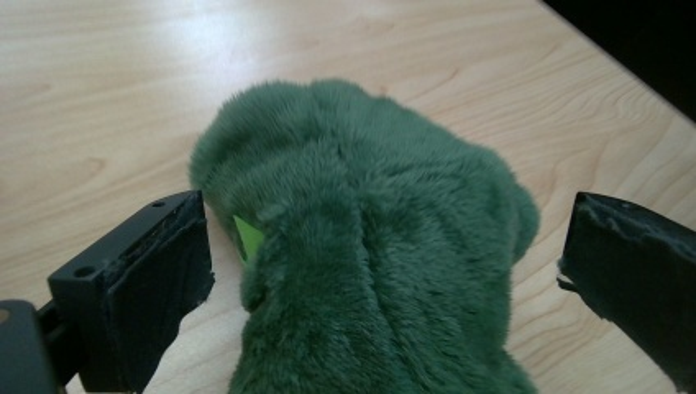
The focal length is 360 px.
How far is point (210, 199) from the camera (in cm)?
14.5
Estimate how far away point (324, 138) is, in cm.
11.6
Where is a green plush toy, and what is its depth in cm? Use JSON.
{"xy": [370, 247], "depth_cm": 9.8}
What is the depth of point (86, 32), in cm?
22.4
